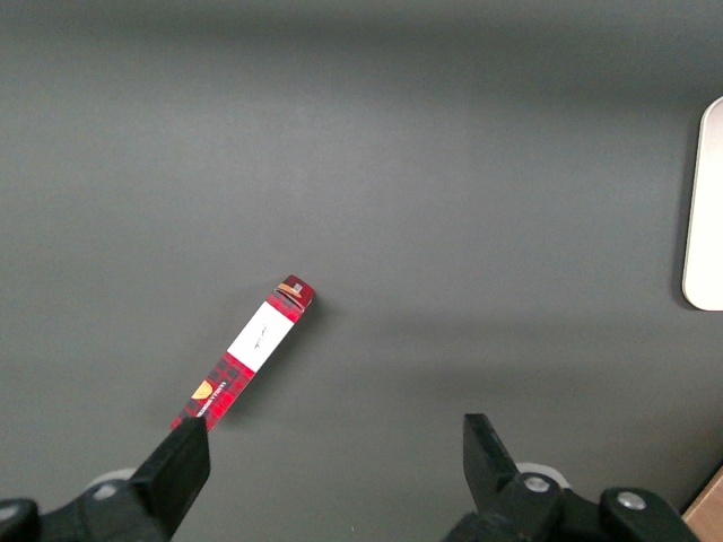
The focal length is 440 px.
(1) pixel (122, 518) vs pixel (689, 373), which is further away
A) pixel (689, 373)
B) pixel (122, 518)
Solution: A
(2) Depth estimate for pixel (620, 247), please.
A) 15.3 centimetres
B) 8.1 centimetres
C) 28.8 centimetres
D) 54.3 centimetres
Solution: D
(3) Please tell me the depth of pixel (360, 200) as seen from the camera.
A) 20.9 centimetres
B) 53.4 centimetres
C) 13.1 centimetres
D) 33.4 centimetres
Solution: B
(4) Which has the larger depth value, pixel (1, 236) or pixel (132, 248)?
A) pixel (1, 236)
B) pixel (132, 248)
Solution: B
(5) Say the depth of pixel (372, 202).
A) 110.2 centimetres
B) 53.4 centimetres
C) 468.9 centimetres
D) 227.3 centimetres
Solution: B
